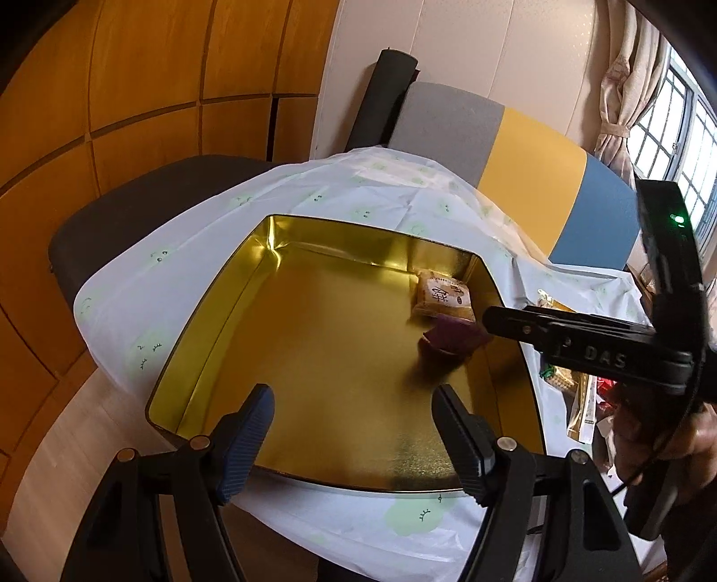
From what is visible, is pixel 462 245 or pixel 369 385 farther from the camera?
pixel 462 245

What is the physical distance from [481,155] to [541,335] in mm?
977

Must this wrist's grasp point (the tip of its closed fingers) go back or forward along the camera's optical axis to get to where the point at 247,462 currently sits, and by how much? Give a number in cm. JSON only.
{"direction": "back", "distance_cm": 5.3}

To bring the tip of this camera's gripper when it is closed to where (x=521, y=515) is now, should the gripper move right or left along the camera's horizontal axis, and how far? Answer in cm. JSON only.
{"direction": "right", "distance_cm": 4.1}

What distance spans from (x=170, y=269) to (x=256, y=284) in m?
0.12

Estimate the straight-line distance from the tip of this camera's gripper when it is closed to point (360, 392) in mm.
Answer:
100

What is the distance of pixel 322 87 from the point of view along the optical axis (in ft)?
3.49

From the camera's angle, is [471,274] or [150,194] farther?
[150,194]

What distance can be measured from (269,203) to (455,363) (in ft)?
1.24

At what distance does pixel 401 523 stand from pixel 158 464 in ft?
0.54

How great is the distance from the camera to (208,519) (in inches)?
1.73

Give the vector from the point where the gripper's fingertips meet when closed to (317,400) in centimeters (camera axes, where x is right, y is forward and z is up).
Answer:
(-2.8, 8.2, -3.6)

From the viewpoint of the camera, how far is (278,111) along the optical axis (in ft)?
3.04

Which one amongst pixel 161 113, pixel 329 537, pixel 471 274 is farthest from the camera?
pixel 161 113

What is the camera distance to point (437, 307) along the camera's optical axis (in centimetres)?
28.0

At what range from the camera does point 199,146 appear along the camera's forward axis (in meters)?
0.68

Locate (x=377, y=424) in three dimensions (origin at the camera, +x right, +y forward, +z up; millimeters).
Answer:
(19, 206, -89)

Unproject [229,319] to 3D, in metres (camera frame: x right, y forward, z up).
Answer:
(-0.120, 0.250, -0.007)

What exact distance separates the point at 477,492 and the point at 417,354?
0.20 metres

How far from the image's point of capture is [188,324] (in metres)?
0.18

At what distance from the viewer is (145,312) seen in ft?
0.77

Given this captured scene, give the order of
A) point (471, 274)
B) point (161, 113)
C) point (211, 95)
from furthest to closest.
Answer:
point (211, 95)
point (161, 113)
point (471, 274)

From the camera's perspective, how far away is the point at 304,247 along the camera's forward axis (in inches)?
13.55

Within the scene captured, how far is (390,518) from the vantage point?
0.501 ft

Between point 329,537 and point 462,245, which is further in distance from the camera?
point 462,245

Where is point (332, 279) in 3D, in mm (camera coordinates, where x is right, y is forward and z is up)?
(-23, 316, 38)

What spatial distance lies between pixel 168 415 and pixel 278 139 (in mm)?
1252
